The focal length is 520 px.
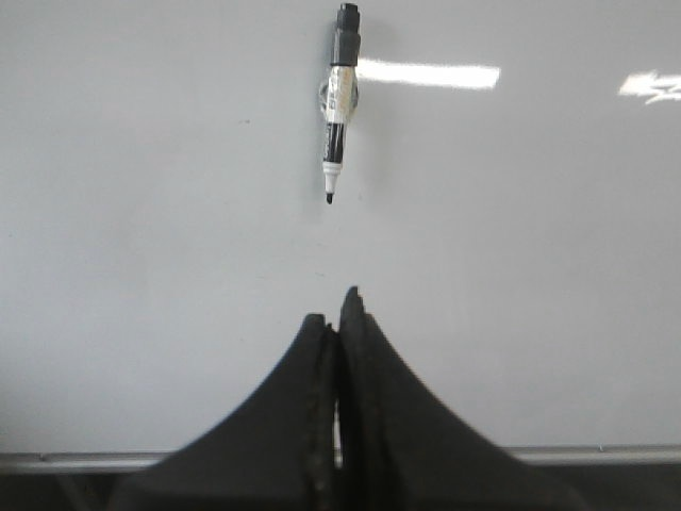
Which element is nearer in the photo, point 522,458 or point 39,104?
point 39,104

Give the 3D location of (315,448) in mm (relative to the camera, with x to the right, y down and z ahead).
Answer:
(-3, 28, 68)

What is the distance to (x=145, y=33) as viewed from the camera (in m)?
0.37

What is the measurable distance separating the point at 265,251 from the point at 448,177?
0.16 m

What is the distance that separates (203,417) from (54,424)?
119mm

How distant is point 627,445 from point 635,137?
0.28 metres

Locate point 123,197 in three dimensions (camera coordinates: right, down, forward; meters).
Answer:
(-0.163, -0.026, 0.394)

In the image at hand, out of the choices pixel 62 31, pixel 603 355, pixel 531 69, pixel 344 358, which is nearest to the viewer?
pixel 344 358

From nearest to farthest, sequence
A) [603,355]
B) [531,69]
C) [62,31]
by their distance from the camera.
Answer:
[62,31], [531,69], [603,355]

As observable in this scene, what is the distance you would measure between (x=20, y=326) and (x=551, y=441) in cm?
45.9

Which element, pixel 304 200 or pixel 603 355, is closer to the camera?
pixel 304 200

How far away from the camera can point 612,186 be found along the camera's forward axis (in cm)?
42.8

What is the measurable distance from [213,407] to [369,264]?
7.01 inches

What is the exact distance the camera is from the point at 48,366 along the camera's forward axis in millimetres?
419

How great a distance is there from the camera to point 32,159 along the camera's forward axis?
381mm

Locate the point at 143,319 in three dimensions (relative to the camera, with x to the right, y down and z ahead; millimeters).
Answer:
(-158, 70, 417)

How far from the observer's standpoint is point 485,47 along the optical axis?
39.4 centimetres

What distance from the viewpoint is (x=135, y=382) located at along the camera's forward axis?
429 mm

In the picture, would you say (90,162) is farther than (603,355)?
No

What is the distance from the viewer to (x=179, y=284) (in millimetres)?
414

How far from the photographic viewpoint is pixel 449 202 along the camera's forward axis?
0.42 meters

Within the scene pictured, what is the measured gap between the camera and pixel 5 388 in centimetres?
41.9

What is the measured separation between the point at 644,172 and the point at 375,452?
436mm
